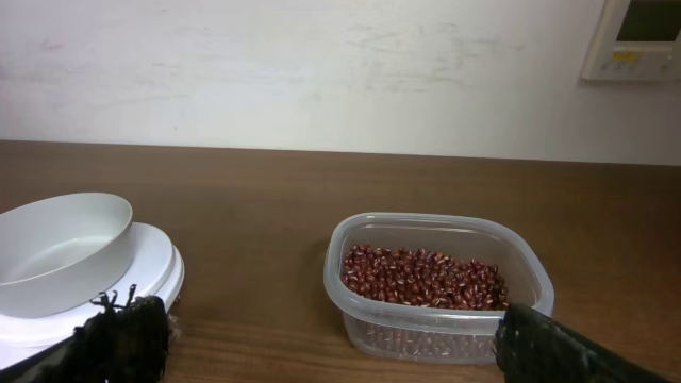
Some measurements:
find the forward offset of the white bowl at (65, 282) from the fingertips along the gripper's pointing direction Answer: 11.9cm
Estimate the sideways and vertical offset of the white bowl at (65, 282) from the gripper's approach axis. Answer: 19.3cm to the left, 8.8cm down
